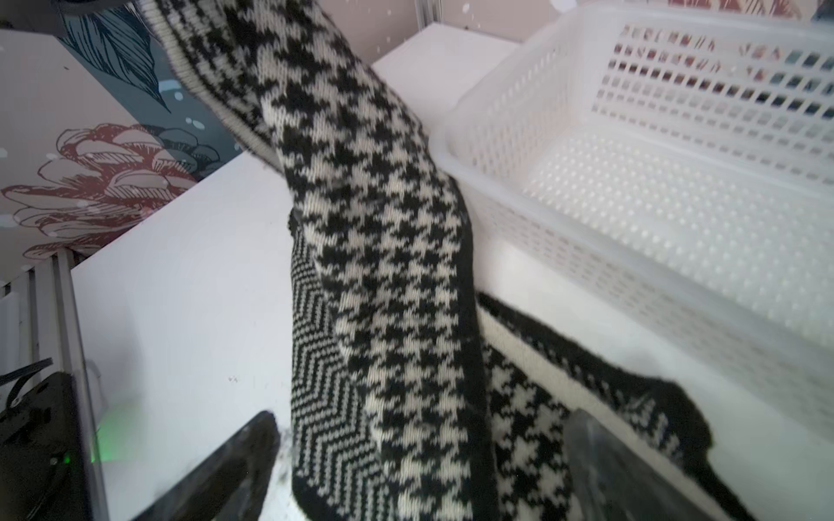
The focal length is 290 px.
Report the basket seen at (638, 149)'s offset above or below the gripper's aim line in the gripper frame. 1.8 in up
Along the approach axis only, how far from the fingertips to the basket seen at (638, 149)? 10.9 in
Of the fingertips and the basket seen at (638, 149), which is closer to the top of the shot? the basket seen at (638, 149)
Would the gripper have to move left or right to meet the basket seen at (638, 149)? right
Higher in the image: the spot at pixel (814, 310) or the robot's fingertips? the spot at pixel (814, 310)
